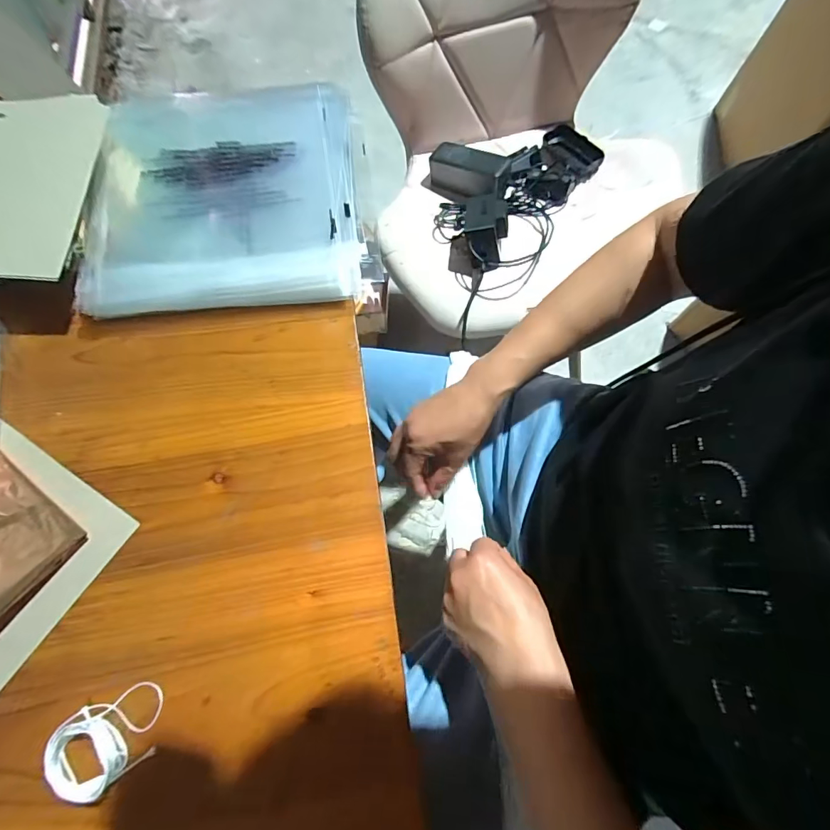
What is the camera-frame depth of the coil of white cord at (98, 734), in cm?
24.5
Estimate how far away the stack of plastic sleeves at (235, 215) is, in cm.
36.9
